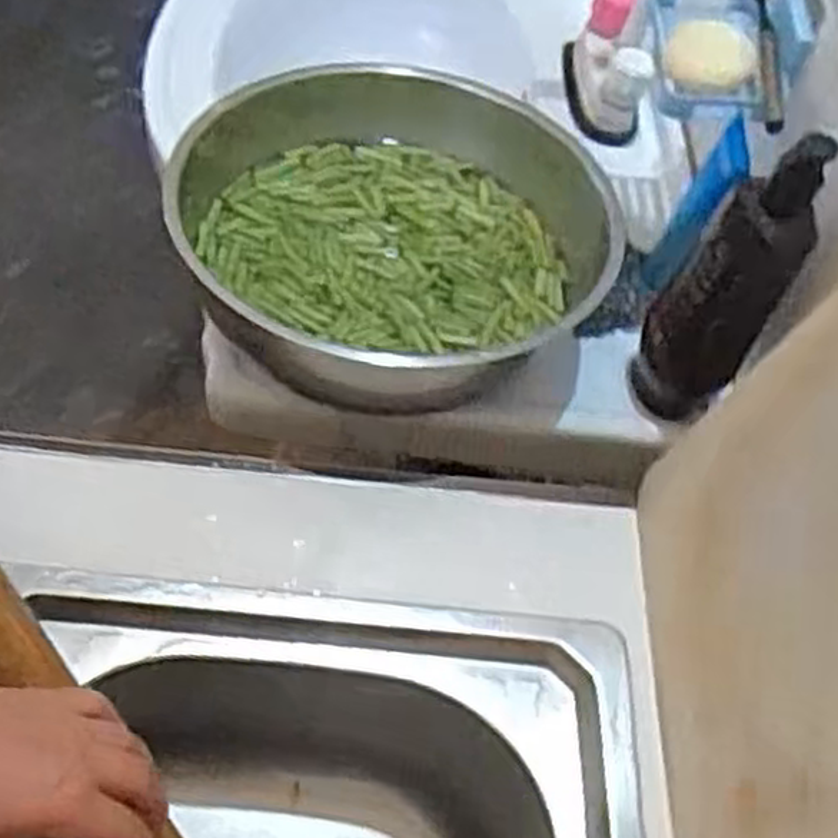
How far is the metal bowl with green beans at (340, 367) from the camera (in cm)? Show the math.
Edges: (166, 230), (625, 230)
True span ≈ 33.1 cm
Span in pixels = 625 - 166 = 459 px
Focal length ≈ 1030 px
Distance from the camera = focal length * true span / span in pixels = 1030 * 33.1 / 459 = 74.3 cm
